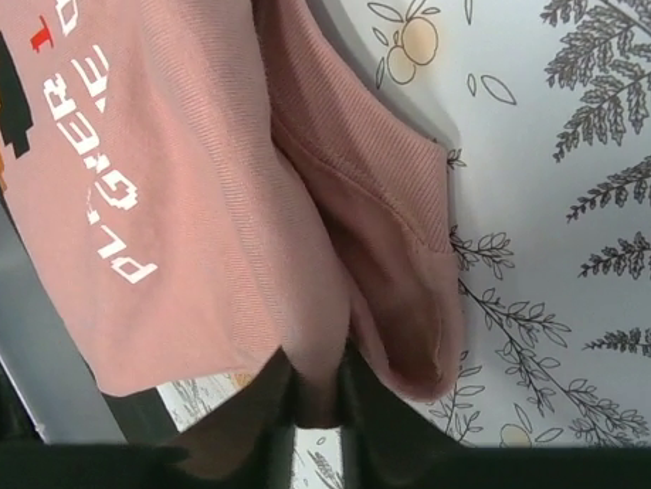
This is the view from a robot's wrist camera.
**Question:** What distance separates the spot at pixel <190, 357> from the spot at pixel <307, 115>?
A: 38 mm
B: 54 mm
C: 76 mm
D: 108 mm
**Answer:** D

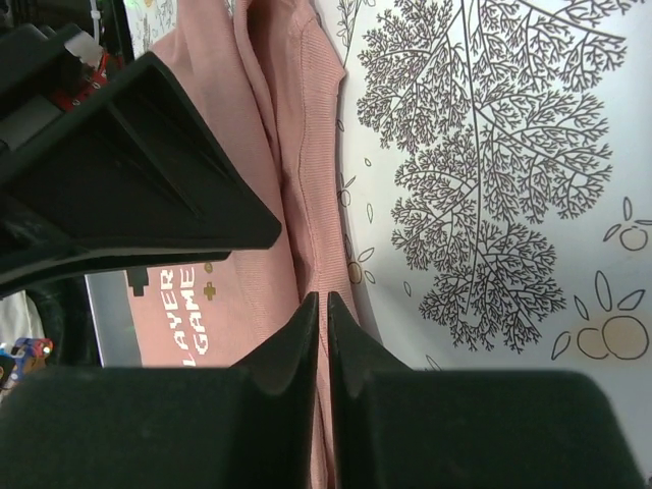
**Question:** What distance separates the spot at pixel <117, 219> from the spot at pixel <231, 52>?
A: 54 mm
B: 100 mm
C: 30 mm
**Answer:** B

